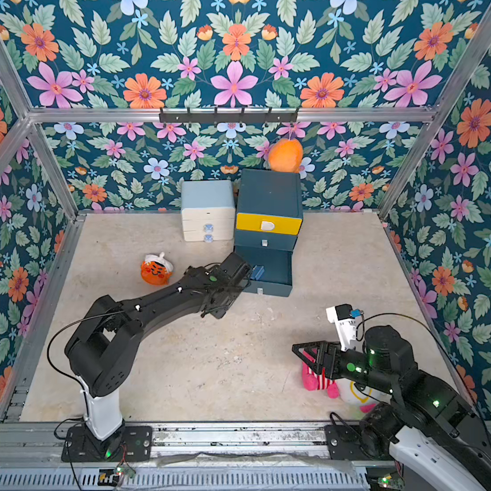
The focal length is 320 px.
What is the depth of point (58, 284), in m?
1.063
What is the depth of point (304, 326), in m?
0.945
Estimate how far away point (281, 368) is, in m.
0.867
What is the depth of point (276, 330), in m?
0.936
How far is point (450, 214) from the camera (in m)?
0.930
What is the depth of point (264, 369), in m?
0.864
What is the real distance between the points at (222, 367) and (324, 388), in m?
0.260
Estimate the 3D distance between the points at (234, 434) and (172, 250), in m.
0.591
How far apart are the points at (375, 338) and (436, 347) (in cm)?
50.8
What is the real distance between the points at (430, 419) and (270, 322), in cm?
47.8
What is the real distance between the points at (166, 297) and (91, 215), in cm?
77.8
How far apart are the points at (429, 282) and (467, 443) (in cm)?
63.7
